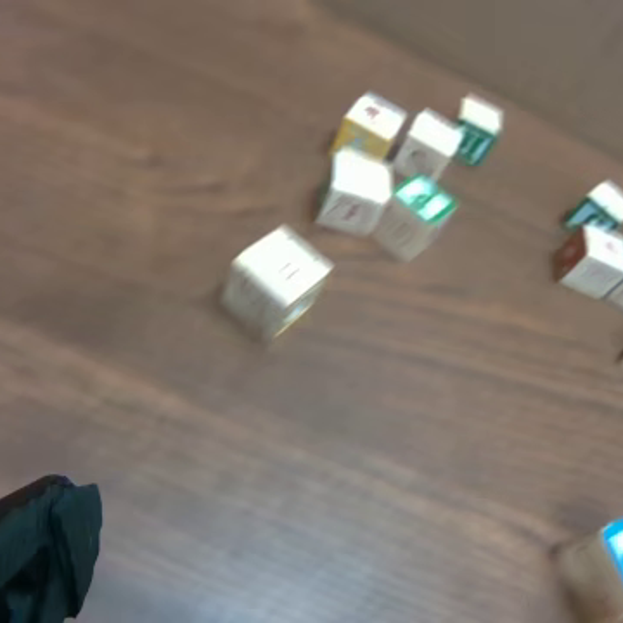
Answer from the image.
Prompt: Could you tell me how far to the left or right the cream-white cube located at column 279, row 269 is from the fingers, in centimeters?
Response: Left: 3.1 centimeters

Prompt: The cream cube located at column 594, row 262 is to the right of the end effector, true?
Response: Yes

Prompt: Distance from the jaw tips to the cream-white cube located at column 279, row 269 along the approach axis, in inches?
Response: 5.8 inches

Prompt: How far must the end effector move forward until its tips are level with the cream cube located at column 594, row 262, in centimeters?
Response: 24.8 centimeters

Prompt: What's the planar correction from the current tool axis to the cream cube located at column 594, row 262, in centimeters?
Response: Right: 14.4 centimeters, down: 4.9 centimeters

